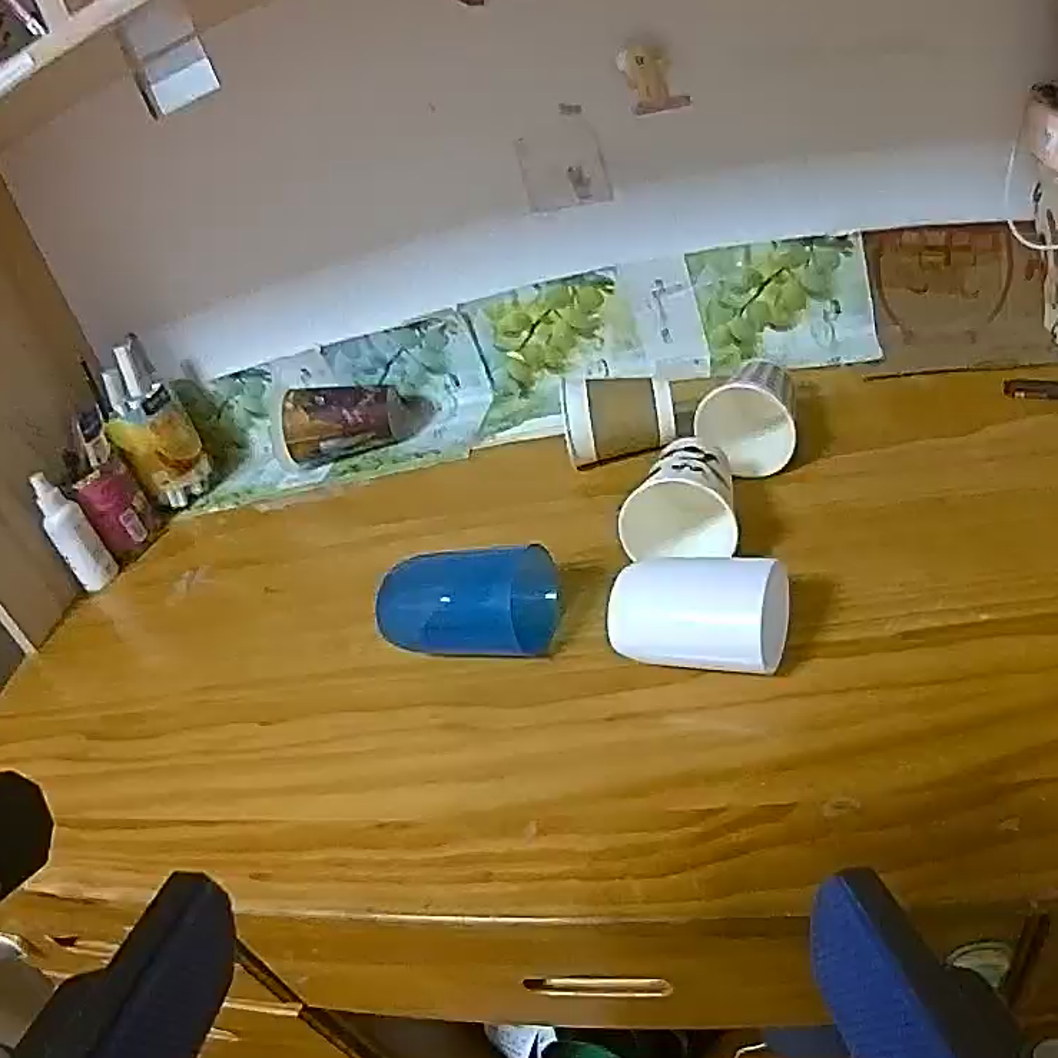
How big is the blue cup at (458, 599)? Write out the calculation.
Real size ≈ 11.3 cm
Edges: (375, 599), (559, 599)
Size in pixels = 559 − 375 = 184 px
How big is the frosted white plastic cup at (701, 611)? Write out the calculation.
Real size ≈ 9.6 cm
Edges: (609, 606), (788, 617)
Size in pixels = √((788 − 609)² + (617 − 606)²) = 179 px
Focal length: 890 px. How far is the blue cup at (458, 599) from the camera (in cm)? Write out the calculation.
Distance from the camera = focal length × real size / size in pixels = 890 × 11.3 / 184 = 54.7 cm
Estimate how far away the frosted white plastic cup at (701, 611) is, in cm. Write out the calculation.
Distance from the camera = focal length × real size / size in pixels = 890 × 9.6 / 179 = 47.7 cm
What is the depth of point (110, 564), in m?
0.817
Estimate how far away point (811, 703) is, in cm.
44.3
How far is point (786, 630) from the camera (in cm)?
48.7
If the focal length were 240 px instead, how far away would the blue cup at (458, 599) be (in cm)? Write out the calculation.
Distance from the camera = focal length × real size / size in pixels = 240 × 11.3 / 184 = 14.7 cm
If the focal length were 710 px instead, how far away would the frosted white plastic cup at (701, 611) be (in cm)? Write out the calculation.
Distance from the camera = focal length × real size / size in pixels = 710 × 9.6 / 179 = 38.1 cm
